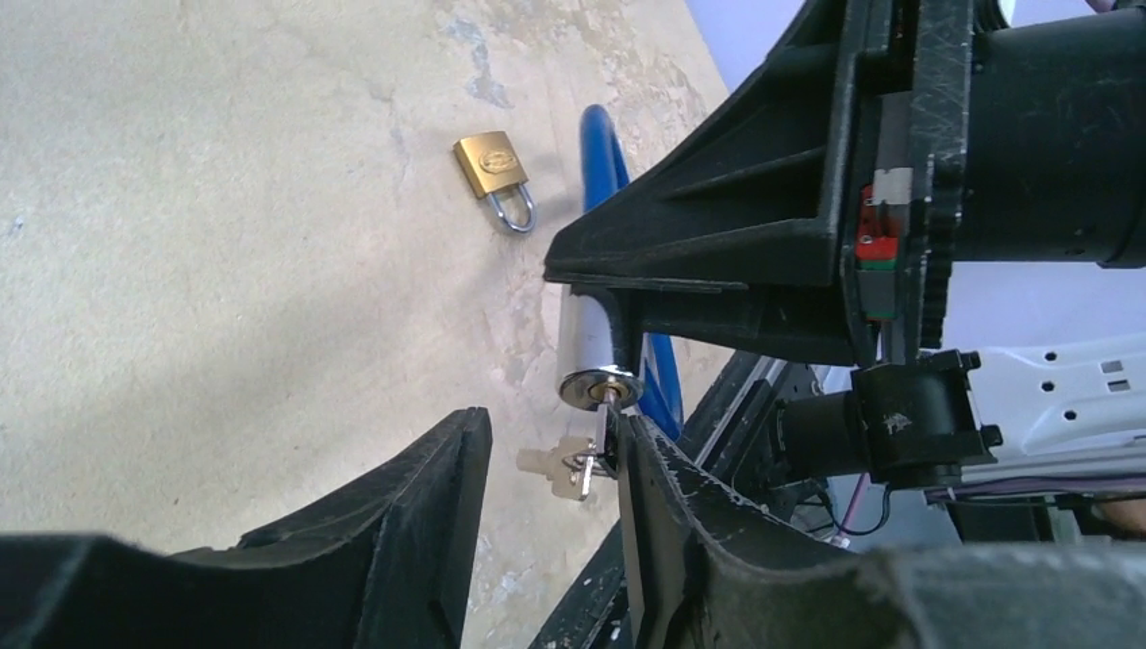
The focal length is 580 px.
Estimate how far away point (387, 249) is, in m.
0.266
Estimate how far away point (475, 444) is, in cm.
13.0
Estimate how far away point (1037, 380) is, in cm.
33.8
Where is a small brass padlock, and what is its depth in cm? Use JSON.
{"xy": [487, 158], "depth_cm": 31.1}
